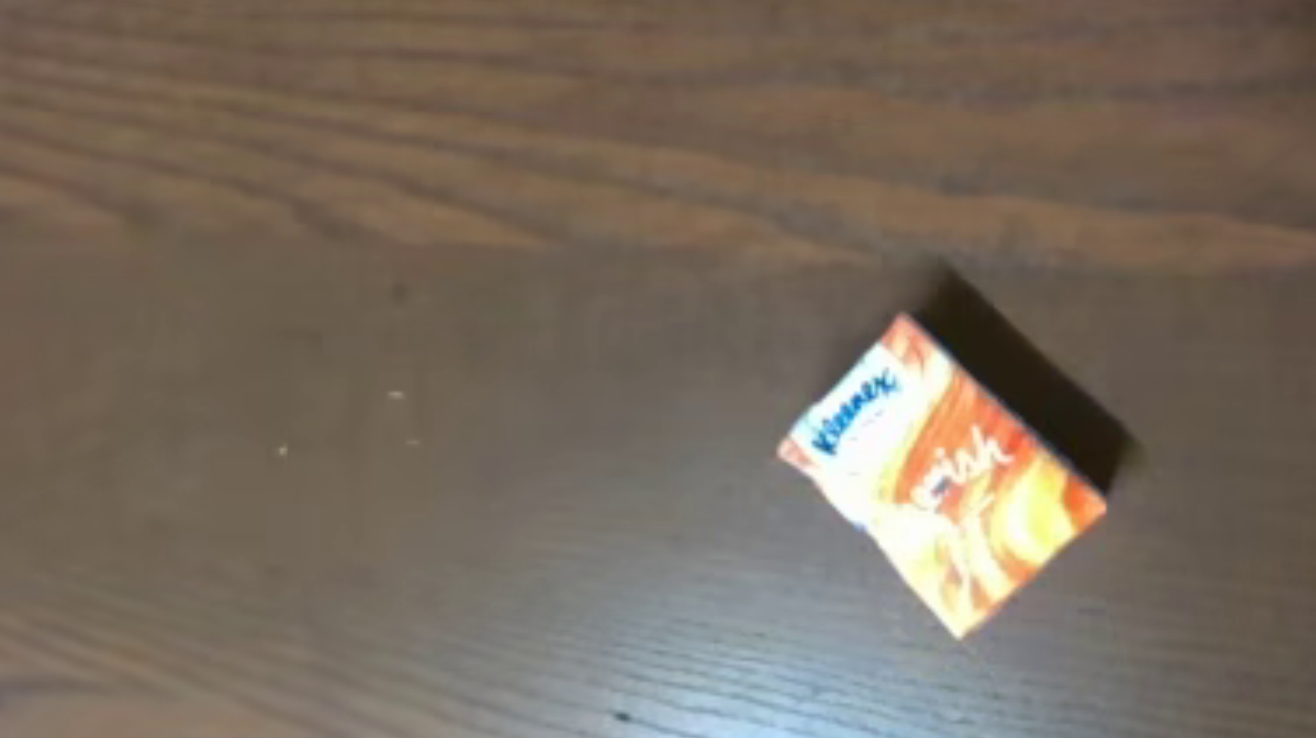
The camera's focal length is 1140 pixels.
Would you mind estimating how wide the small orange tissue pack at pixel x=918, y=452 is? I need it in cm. Best guess: 4.7 centimeters.
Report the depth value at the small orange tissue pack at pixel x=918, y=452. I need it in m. Somewhere near 0.295 meters.
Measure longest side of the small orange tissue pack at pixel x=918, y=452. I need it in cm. I'd put the small orange tissue pack at pixel x=918, y=452 at 6.9 centimeters.
